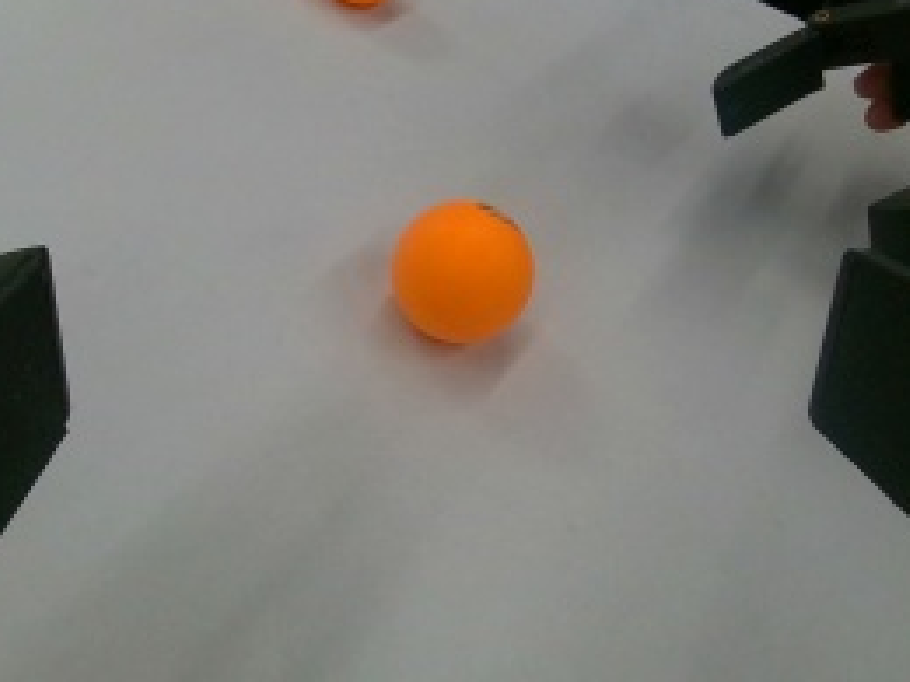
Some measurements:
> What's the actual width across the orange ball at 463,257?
3.9 cm
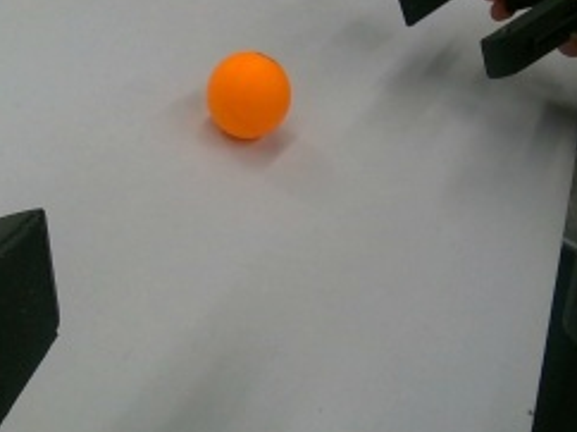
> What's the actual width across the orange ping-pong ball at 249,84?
3.7 cm
